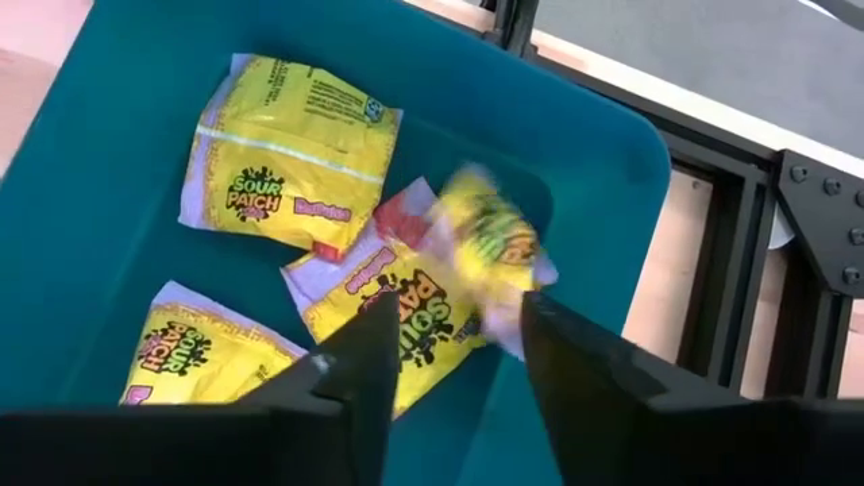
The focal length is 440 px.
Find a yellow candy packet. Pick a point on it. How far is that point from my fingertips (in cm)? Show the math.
Where the fingertips would meet: pixel (474, 316), depth ≈ 10.9 cm
Yellow candy packet: pixel (294, 134), depth ≈ 18.3 cm
Forward = object depth - fingertip depth = 18.3 - 10.9 = 7.4 cm
Right of the fingertips ≈ -6.7 cm
Down from the fingertips ≈ -6.3 cm
Total distance = √(forward² + right² + down²) = √(7.4² + (-6.7)² + (-6.3)²) = 11.8 cm
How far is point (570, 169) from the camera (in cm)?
19.7
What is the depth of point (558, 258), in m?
0.20
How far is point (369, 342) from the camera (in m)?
0.08
